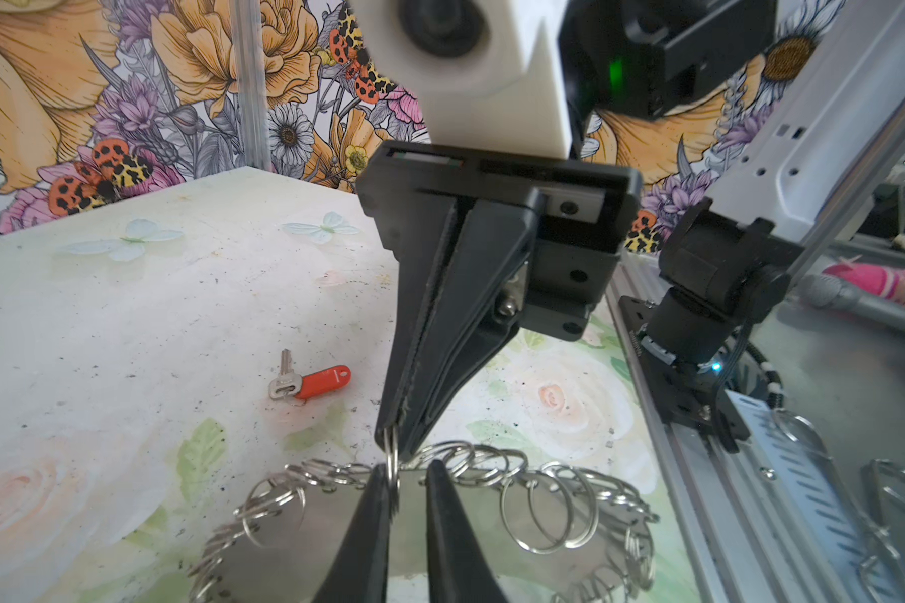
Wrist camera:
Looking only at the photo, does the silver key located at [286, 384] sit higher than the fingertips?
Yes.
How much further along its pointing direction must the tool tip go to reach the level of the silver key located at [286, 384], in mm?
152 millimeters ahead.
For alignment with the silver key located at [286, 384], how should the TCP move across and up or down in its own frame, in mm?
Shift 97 millimeters to the left and 98 millimeters down.
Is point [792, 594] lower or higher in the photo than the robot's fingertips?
In the photo, point [792, 594] appears lower than the robot's fingertips.
